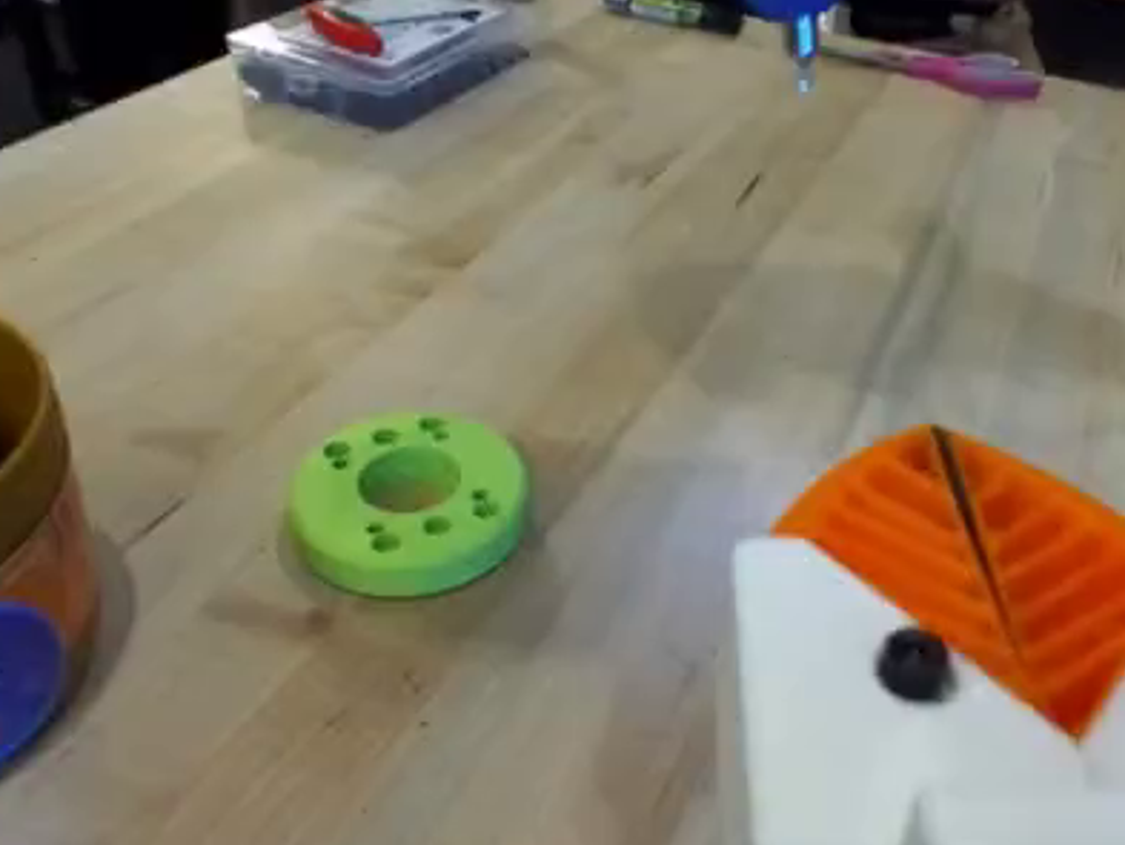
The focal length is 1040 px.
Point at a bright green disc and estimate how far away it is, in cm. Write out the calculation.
Pixel: (413, 485)
Endpoints: (290, 504), (525, 504)
Size in the image = 525 - 290 = 235 px
Real size ≈ 8.5 cm
Depth = focal length × real size / size in the image = 1040 × 8.5 / 235 = 37.6 cm
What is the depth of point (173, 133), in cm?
66.9
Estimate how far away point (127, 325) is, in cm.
49.7
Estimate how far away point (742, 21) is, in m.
0.93
